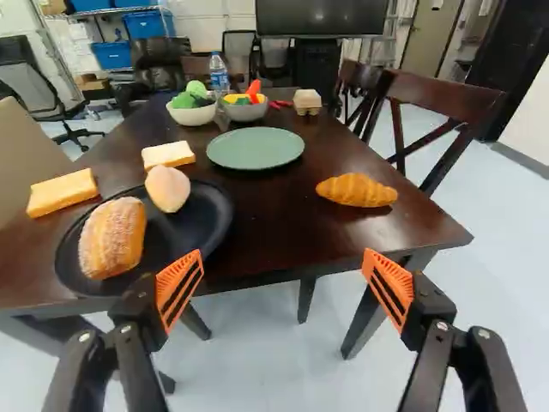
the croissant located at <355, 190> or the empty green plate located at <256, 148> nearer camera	croissant
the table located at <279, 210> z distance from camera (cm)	36
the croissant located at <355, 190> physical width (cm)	6
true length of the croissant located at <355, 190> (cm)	14
